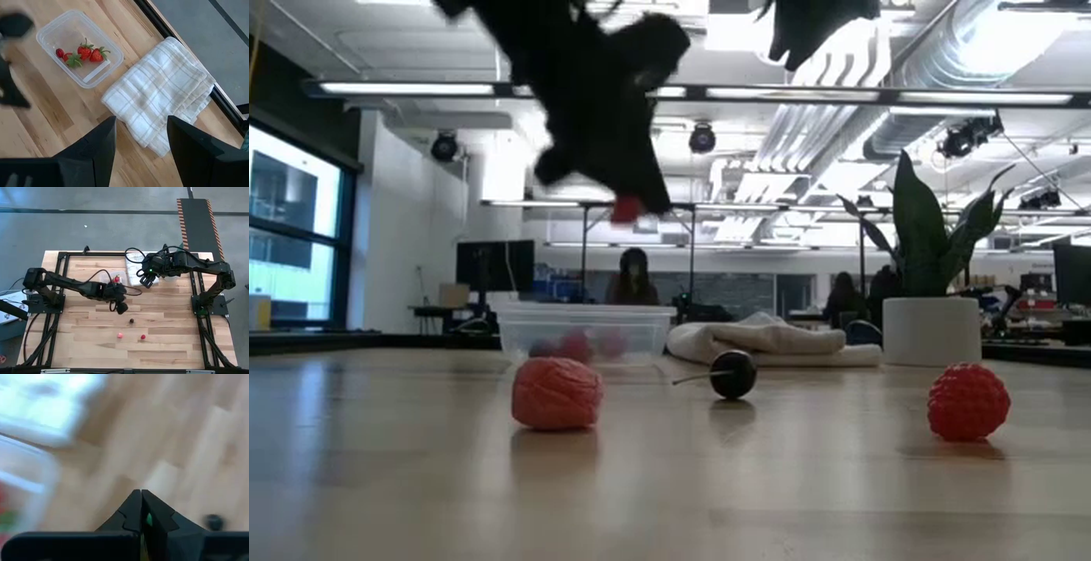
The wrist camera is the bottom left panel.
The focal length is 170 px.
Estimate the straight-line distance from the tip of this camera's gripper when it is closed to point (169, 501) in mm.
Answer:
133

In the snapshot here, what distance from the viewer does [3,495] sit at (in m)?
0.214

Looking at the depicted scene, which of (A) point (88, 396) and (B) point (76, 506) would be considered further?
(A) point (88, 396)

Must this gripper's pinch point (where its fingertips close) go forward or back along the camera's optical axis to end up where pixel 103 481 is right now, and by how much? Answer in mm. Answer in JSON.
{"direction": "forward", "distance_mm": 123}

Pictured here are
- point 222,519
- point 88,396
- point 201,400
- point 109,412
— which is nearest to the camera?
point 222,519

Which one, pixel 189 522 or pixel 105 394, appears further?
pixel 105 394

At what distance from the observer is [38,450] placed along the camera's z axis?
23.9 centimetres

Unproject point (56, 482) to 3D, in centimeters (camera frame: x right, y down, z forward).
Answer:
(-9.1, 2.0, 22.6)

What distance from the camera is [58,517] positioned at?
0.212 m

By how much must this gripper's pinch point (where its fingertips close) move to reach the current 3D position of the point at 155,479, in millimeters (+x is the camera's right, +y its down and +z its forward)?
(32, -3, 130)

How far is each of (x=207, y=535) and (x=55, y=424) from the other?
8.42 inches

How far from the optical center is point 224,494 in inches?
9.43

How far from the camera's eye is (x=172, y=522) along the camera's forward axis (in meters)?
0.064

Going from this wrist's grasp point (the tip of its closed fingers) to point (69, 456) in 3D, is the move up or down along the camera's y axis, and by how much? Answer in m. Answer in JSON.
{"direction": "up", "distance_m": 0.036}

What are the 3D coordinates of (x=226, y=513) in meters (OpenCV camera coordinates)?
(0.143, 0.065, 0.230)

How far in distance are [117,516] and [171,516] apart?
0.074 feet

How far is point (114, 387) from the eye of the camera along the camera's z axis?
288 mm

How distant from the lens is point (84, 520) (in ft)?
0.699

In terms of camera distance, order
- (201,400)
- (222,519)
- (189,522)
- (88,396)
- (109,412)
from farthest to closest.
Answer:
1. (201,400)
2. (109,412)
3. (88,396)
4. (222,519)
5. (189,522)

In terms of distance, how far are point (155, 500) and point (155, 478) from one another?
154 millimetres

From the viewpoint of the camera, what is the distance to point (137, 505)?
0.265 ft

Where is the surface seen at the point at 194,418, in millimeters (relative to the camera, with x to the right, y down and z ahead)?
(119, -83, 281)

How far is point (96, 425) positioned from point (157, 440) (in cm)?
9.8

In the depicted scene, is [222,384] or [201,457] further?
[222,384]

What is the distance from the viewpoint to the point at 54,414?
0.707ft

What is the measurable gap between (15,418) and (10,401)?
0.028 metres

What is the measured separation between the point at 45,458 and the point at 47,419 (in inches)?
2.18
